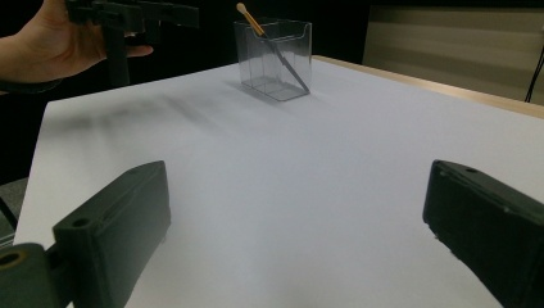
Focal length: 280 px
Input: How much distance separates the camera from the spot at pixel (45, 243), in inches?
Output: 8.1 inches
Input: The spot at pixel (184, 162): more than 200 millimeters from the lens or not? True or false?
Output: true
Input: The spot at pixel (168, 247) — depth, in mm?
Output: 196 millimeters
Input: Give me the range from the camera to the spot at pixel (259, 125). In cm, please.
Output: 35.0 centimeters
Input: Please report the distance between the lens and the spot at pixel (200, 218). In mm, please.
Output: 218 millimeters
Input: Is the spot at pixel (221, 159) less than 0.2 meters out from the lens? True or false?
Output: false
